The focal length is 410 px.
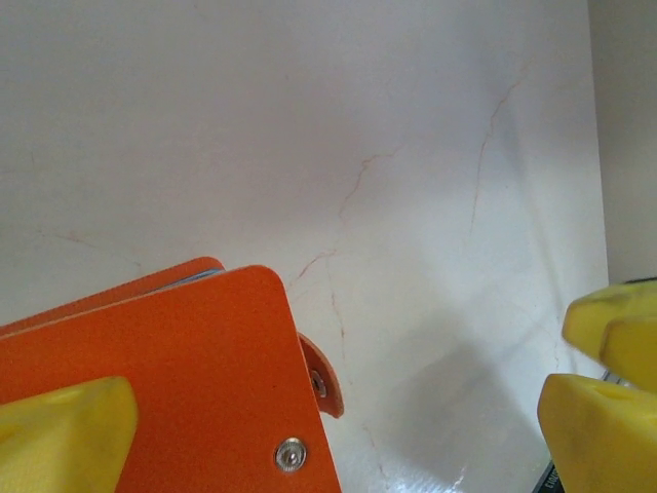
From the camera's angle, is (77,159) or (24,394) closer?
(24,394)

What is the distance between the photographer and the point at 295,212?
15.6 centimetres

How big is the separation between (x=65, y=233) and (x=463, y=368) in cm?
21.8

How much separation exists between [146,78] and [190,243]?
0.166ft

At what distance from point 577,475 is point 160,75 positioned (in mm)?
146

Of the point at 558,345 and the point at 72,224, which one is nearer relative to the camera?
the point at 72,224

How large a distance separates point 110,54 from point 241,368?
0.307 ft

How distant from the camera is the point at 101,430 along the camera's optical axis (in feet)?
0.27

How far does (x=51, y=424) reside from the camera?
0.228 feet

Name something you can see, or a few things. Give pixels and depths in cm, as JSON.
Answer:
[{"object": "card holder", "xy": [175, 380], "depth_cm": 9.8}]

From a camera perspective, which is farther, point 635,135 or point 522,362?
point 635,135

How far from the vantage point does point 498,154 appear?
0.918 ft

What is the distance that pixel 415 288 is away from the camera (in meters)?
0.21

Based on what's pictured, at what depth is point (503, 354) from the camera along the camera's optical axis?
28.1 cm

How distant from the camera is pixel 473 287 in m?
0.25

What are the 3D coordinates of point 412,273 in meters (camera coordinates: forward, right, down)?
(0.207, 0.043, 0.014)

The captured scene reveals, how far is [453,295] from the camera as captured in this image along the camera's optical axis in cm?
23.5

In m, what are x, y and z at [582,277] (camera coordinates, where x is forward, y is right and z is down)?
(0.414, 0.262, 0.033)
